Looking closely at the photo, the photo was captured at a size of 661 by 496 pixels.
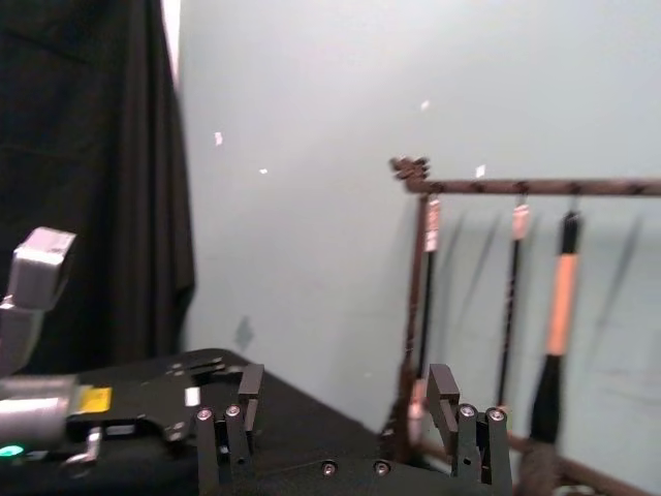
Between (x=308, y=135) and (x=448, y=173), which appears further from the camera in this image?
(x=308, y=135)

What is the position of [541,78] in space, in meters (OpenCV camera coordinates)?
(0.214, -0.171, 0.404)

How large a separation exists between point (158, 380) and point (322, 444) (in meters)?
0.26

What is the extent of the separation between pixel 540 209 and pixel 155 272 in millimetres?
818

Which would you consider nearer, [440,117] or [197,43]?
[440,117]

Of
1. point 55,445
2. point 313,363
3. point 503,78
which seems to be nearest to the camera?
point 55,445

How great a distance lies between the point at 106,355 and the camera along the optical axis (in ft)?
3.04

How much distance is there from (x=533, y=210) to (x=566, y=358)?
0.15 m

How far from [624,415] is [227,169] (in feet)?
2.48

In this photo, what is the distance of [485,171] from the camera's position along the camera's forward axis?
448 mm

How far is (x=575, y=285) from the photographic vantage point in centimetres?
38.0

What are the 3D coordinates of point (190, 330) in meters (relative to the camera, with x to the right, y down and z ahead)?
(-0.340, 0.203, 1.003)

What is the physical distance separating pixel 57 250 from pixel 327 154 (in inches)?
17.43

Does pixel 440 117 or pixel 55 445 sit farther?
pixel 440 117

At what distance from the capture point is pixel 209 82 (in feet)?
2.98

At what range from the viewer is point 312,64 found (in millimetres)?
659

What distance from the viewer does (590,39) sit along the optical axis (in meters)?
0.37

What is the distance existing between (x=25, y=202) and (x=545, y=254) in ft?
2.95

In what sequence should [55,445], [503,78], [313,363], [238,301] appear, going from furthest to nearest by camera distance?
[238,301] > [313,363] > [503,78] > [55,445]

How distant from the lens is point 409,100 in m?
0.52

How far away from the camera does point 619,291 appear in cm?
35.4

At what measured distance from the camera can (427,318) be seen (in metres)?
0.43

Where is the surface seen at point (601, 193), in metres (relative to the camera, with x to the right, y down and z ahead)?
(0.212, -0.042, 0.313)
